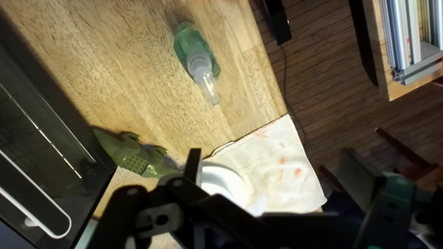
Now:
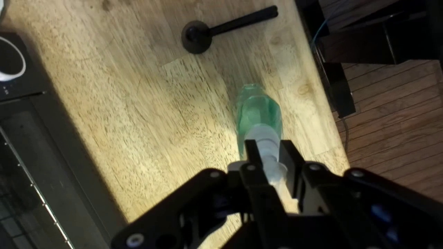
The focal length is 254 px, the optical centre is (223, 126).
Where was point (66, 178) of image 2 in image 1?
[25, 79]
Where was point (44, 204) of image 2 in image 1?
[11, 98]
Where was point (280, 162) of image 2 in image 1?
moved
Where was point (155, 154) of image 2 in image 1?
[105, 59]
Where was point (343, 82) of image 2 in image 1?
[281, 10]
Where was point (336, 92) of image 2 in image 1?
[275, 21]
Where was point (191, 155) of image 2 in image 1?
[139, 58]
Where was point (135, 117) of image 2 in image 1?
[80, 23]
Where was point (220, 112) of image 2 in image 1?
[159, 16]
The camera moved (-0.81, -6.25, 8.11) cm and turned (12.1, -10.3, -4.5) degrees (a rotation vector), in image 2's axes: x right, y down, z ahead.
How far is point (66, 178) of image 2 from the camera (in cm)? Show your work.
Same point in image 1: (25, 79)
Lens distortion: small
With the camera's turn undone = (25, 79) rotated by (-12.1, 10.3, 4.5) degrees = (95, 124)
Parallax in y = 124 - 178 = -54 px
Pixels from centre = 124 - 126 = -2 px
Depth = (focal length · move down - pixels from centre · move ahead) / parallax = (254 · (-6.25) - (-2) · 8.11) / (-54) = (-1587.5 - (-16.22)) / (-54) = -1571.28 / (-54) = 29.1 cm
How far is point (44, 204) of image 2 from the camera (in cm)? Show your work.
Same point in image 1: (11, 98)
Lens distortion: small
With the camera's turn undone = (11, 98) rotated by (-12.1, 10.3, 4.5) degrees = (80, 139)
Parallax in y = 139 - 204 = -65 px
Pixels from centre = 139 - 126 = 13 px
Depth = (focal length · move down - pixels from centre · move ahead) / parallax = (254 · (-6.25) - 13 · 8.11) / (-65) = (-1587.5 - 105.43) / (-65) = -1692.93 / (-65) = 26.0 cm
